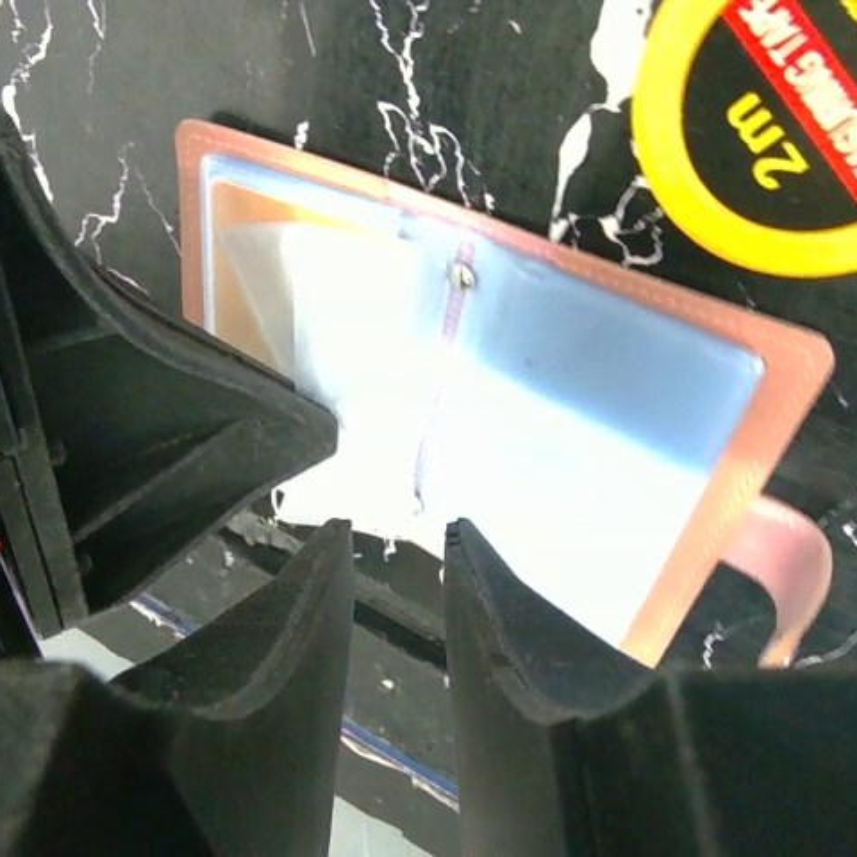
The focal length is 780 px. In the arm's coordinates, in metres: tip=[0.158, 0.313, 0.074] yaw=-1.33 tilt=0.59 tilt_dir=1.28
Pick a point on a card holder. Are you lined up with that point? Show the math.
Card holder: at (568, 402)
Where the gripper would land: (508, 405)
Gap right in the image ≈ 0.015 m
Gap up in the image ≈ 0.006 m
Image right, in the arm's axes = (cos(yaw), sin(yaw)) = (cos(-1.33), sin(-1.33)) = (0.238, -0.971)
Image up, in the arm's axes = (-sin(yaw), cos(yaw)) = (0.971, 0.238)
Move = gap right · image right + gap up · image up = 0.015 · (0.238, -0.971) + 0.006 · (0.971, 0.238) = (0.009, -0.013) m
Target = tip + move = (0.158, 0.313) + (0.009, -0.013) = (0.167, 0.300) m
Distance to move = √(0.009² + (-0.013)²) = 0.016 m
Lined up (within 0.02 m)? 0.016 < 0.02, so yes
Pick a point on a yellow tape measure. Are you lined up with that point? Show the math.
Yellow tape measure: at (847, 120)
Where the gripper would land: (508, 405)
Gap right in the image ≈ 0.055 m
Gap up in the image ≈ 0.075 m
Image right, in the arm's axes = (cos(yaw), sin(yaw)) = (cos(-1.33), sin(-1.33)) = (0.238, -0.971)
Image up, in the arm's axes = (-sin(yaw), cos(yaw)) = (0.971, 0.238)
Move = gap right · image right + gap up · image up = 0.055 · (0.238, -0.971) + 0.075 · (0.971, 0.238) = (0.086, -0.036) m
Target = tip + move = (0.158, 0.313) + (0.086, -0.036) = (0.244, 0.277) m
Distance to move = √(0.086² + (-0.036)²) = 0.093 m
Lined up (within 0.02 m)? 0.093 ≥ 0.02, so no
